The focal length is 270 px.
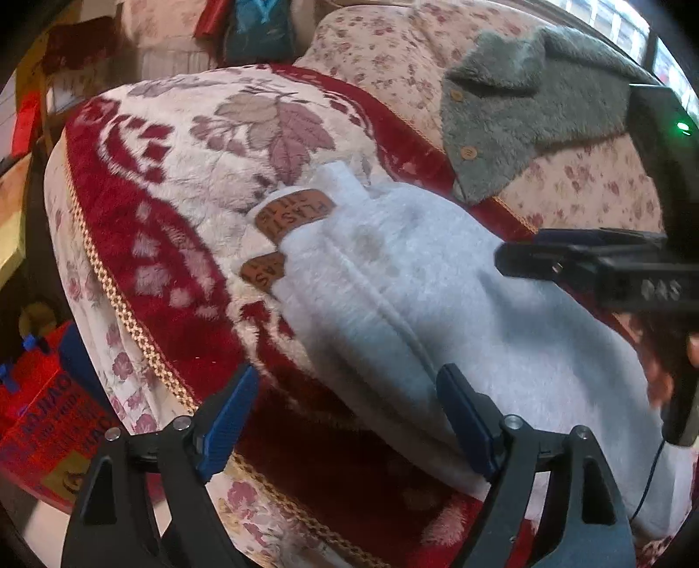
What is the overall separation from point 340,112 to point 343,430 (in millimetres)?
395

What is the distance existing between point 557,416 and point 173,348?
269 millimetres

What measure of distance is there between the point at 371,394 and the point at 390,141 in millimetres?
414

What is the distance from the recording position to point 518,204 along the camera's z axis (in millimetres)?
375

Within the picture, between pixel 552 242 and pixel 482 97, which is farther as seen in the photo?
pixel 482 97

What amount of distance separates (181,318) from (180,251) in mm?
57

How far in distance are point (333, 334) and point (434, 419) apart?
59 millimetres

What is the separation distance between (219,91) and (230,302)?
0.923 ft

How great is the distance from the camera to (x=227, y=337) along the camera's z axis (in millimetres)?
168

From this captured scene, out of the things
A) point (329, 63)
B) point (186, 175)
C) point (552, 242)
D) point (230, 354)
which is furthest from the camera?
point (329, 63)

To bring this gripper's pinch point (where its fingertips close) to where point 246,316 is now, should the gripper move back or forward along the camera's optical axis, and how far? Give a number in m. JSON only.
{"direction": "forward", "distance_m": 0.049}

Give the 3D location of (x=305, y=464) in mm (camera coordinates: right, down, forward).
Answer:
(-24, 96, 127)

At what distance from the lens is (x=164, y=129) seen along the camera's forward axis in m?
0.176

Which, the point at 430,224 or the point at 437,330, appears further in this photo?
the point at 430,224

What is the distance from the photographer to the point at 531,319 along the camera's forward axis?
0.169 meters

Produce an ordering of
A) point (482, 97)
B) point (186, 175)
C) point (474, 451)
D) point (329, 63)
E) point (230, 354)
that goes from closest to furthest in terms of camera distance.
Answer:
1. point (474, 451)
2. point (230, 354)
3. point (186, 175)
4. point (482, 97)
5. point (329, 63)

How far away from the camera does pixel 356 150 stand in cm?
33.7

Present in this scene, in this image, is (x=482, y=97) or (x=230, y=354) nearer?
(x=230, y=354)

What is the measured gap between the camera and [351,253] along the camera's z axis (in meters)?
0.118

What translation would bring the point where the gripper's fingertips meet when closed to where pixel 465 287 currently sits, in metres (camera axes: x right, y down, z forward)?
(0.068, -0.038, 0.012)

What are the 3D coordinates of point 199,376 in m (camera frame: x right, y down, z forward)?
(-0.096, 0.054, 0.149)

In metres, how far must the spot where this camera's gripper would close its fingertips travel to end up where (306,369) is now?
0.042

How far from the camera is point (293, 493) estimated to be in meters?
0.119

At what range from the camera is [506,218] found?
0.382m

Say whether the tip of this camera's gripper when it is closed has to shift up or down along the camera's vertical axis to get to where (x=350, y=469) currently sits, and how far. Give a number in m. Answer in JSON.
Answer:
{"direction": "down", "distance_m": 0.064}

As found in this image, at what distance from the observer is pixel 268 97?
0.873 ft

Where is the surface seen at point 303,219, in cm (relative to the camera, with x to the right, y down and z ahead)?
(-2.5, -4.2, 14.6)
